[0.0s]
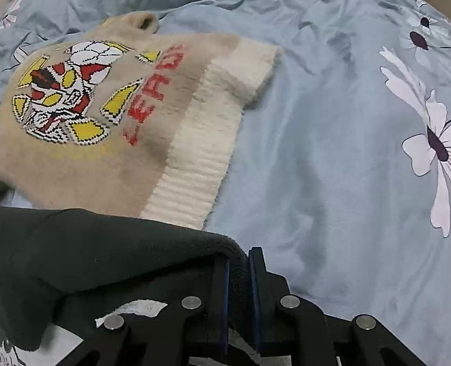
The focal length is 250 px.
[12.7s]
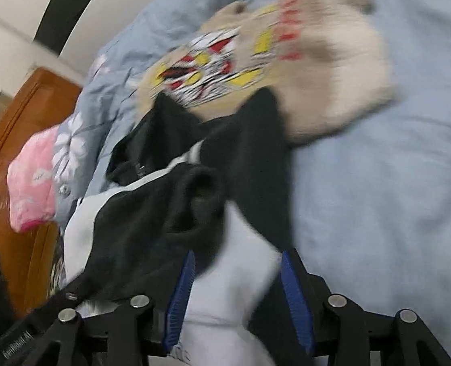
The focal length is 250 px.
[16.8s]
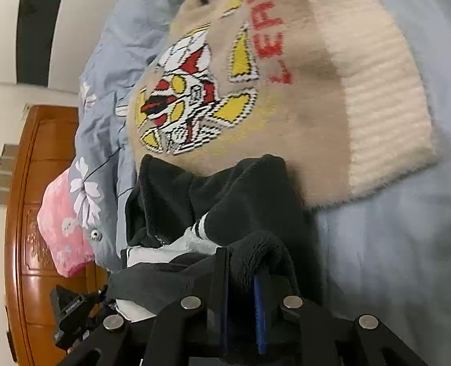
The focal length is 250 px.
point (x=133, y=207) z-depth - 336mm
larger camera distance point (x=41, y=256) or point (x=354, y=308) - point (x=41, y=256)
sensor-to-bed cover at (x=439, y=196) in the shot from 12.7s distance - 103mm
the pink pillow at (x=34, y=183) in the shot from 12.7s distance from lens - 566mm
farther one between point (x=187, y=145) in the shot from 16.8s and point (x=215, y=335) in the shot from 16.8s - point (x=187, y=145) in the shot from 16.8s
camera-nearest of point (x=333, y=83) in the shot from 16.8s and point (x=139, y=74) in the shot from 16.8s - point (x=333, y=83) in the shot from 16.8s
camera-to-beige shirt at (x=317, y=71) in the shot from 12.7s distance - 205mm
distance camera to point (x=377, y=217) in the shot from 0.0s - 153mm
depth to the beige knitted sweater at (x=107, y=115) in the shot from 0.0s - 229mm
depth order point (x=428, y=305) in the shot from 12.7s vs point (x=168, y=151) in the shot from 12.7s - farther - point (x=168, y=151) in the shot from 12.7s
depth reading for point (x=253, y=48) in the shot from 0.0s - 255mm
